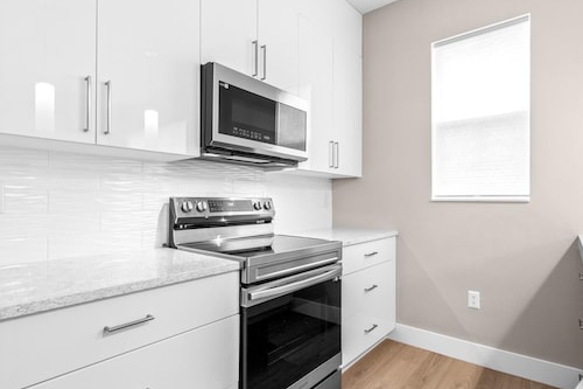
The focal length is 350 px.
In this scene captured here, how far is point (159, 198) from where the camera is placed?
1837 mm

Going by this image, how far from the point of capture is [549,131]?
2119 mm

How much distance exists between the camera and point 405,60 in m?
2.75

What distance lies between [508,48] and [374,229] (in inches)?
61.3

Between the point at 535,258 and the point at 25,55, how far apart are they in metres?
2.72

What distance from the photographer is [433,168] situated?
8.52 ft

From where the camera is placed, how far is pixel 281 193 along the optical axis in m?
2.56

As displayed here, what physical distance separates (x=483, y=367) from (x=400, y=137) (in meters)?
1.73

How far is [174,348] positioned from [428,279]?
199cm

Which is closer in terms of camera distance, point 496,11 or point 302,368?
point 302,368

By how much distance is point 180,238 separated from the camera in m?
1.85

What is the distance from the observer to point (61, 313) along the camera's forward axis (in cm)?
96

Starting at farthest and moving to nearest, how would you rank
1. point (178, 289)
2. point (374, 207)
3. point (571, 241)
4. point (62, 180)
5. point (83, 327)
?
point (374, 207) > point (571, 241) > point (62, 180) > point (178, 289) > point (83, 327)

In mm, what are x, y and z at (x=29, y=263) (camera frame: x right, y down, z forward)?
(-1029, 271, 1392)

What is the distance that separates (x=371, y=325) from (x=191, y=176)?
1539 millimetres

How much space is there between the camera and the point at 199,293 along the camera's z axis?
129 centimetres

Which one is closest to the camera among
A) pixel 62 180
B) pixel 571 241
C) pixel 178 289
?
pixel 178 289

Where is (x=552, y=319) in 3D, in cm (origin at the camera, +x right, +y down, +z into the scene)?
(160, 76, 209)

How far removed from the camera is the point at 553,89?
2113mm

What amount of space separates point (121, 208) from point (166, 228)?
10.1 inches

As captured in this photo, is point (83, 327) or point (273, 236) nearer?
point (83, 327)

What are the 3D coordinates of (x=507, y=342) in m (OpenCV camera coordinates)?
(1.42, 0.97, 2.24)
